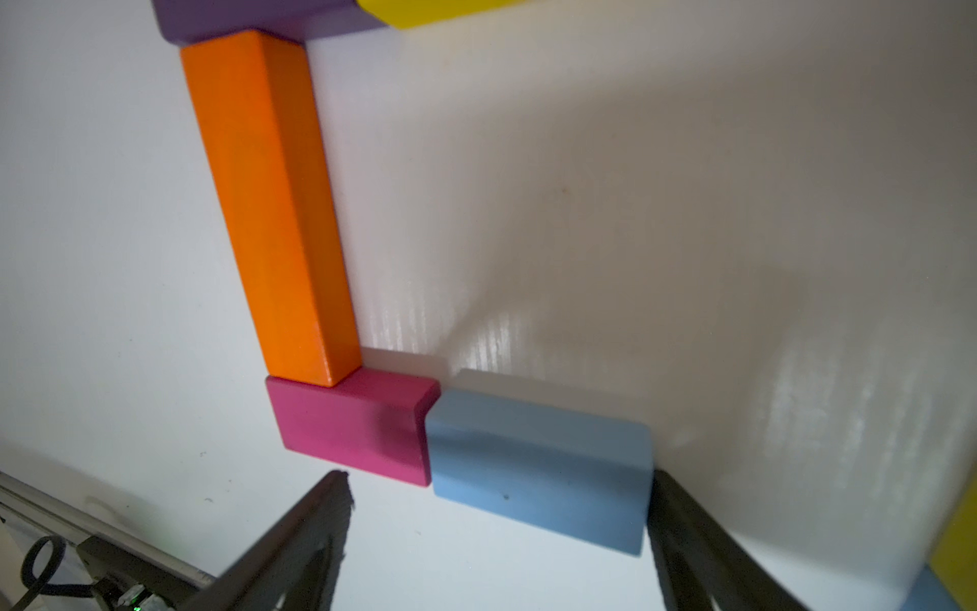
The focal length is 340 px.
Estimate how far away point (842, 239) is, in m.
0.067
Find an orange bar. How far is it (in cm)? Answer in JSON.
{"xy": [249, 79], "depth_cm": 8.2}
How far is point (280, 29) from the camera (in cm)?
7.9
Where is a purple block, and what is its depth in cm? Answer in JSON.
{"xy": [191, 20], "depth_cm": 8.2}
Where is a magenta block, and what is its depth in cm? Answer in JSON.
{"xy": [354, 423], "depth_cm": 10.9}
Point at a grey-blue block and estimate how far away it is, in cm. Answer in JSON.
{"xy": [551, 467], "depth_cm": 8.9}
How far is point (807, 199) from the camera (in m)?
0.067
